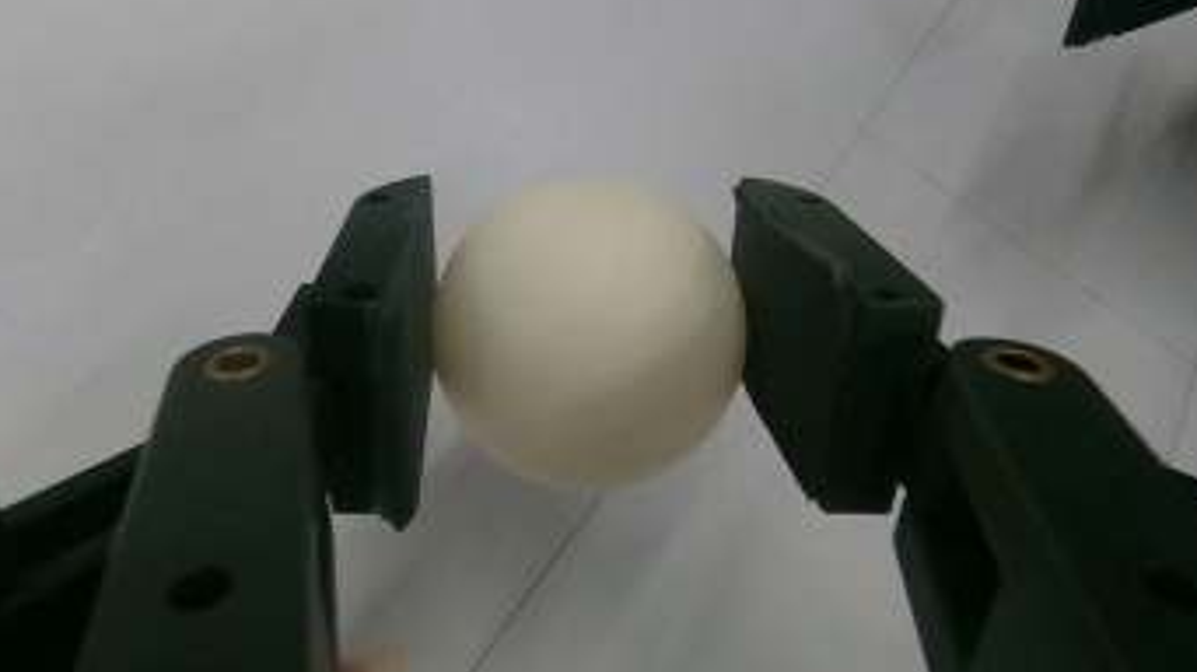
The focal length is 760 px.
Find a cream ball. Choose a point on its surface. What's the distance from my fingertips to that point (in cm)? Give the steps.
Where the fingertips would meet: pixel (568, 275), depth ≈ 10.8 cm
Cream ball: pixel (593, 330), depth ≈ 7.9 cm
Ahead = object depth − fingertip depth = 7.9 − 10.8 = -2.9 cm
Right of the fingertips ≈ 0.1 cm
Down from the fingertips ≈ 0.7 cm
Total distance = √(ahead² + right² + down²) = √((-2.9)² + 0.1² + 0.7²) = 3.0 cm
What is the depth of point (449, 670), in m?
0.119
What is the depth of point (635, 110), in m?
0.178
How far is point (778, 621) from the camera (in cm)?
13.2
